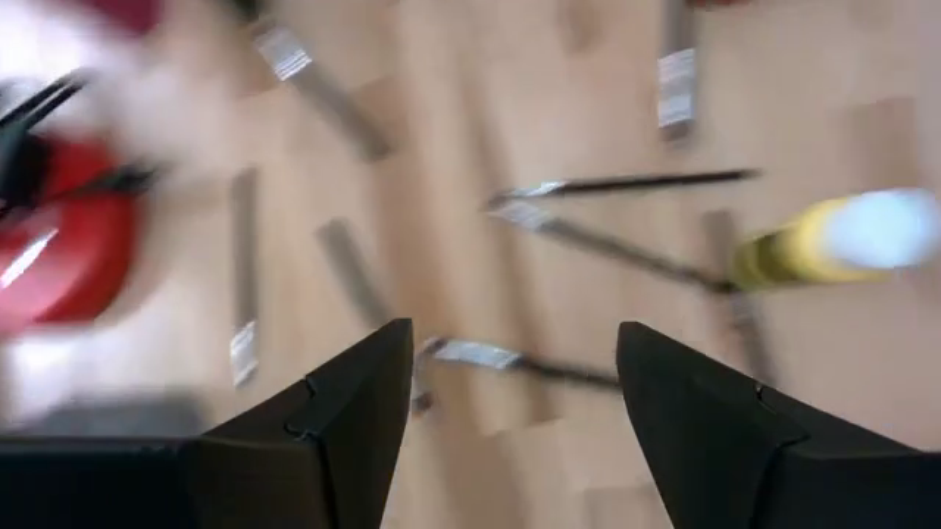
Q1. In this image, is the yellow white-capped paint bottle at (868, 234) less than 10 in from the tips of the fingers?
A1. Yes

